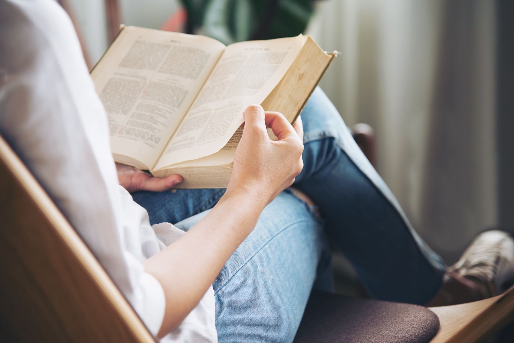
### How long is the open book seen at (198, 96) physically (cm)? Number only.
27.0

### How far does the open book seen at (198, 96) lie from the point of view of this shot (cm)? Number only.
67.6

